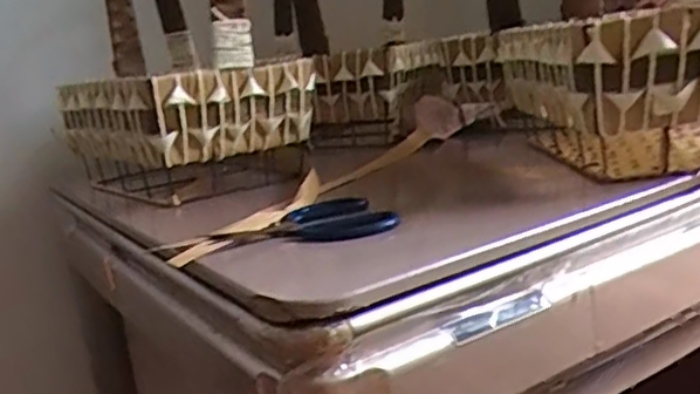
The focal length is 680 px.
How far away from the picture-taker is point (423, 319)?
0.487 m

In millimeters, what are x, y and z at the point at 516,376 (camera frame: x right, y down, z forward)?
(129, 139, 529)

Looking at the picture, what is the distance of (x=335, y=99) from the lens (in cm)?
107.5

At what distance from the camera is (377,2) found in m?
1.316

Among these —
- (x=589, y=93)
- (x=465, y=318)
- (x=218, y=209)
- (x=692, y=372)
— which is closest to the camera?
(x=465, y=318)

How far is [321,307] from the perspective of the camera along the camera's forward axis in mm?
441

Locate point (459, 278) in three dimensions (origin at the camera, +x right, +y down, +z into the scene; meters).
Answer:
(0.080, 0.060, 0.499)

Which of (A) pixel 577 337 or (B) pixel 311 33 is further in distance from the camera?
(B) pixel 311 33

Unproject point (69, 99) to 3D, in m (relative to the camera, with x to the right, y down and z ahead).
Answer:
(-0.373, -0.130, 0.906)

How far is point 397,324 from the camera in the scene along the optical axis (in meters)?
0.472

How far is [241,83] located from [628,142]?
464 mm

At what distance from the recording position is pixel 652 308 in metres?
0.631

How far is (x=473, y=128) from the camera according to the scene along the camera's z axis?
1.105 metres

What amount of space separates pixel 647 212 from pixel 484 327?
0.218 m

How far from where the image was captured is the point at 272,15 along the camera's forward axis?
4.593ft

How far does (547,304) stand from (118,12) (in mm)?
862

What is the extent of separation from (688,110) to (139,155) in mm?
593

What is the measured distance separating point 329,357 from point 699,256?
1.342 ft

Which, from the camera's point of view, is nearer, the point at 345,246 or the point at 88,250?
the point at 345,246

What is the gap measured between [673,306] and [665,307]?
0.048ft

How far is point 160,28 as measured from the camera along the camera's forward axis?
1115 mm

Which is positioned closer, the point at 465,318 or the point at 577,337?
the point at 465,318

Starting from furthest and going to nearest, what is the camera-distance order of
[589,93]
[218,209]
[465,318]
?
[218,209], [589,93], [465,318]
